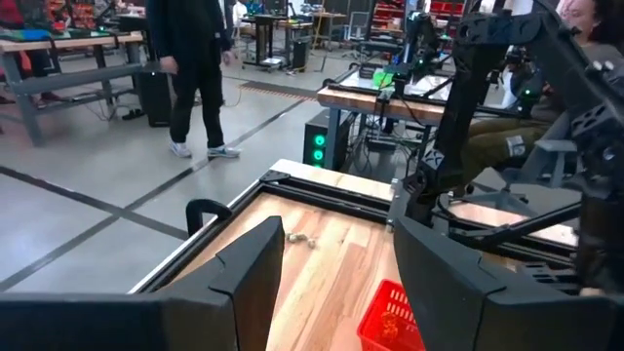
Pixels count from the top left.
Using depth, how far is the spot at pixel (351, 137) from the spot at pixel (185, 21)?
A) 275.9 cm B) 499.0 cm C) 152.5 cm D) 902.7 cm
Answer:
C
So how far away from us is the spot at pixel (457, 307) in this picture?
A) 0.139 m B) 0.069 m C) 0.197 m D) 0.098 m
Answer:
B
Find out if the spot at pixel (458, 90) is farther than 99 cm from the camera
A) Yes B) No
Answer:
B
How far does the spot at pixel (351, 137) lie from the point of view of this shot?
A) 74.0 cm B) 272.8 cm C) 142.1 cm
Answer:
B
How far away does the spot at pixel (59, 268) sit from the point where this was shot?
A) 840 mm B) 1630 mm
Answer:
B
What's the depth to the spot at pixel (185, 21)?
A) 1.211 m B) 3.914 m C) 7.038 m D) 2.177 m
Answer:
D
